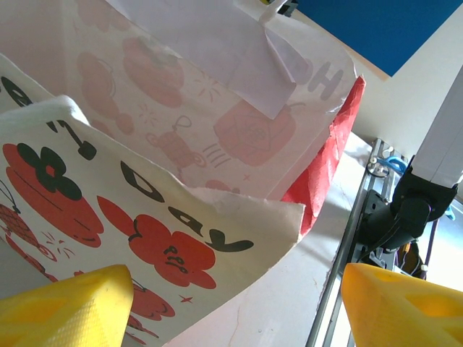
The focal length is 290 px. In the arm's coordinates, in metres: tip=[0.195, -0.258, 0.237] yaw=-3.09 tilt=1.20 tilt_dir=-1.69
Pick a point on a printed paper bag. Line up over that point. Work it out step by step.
Printed paper bag: pixel (87, 205)
Spot straight below the gripper: (236, 278)
Gap right in the picture ≈ -0.055 m
Gap up in the picture ≈ 0.029 m
Picture right, in the arm's axes = (cos(yaw), sin(yaw)) = (cos(-3.09), sin(-3.09)) = (-0.999, -0.052)
Picture up, in the arm's axes = (-sin(yaw), cos(yaw)) = (0.052, -0.999)
Move = gap right × picture right + gap up × picture up = -0.055 × (-0.999, -0.052) + 0.029 × (0.052, -0.999) = (0.056, -0.026) m
Goal = tip + move = (0.195, -0.258) + (0.056, -0.026) = (0.251, -0.284) m
Distance to move = √(0.056² + (-0.026)²) = 0.062 m
Lined up before the move (within 0.02 m)? 0.062 ≥ 0.02, so no
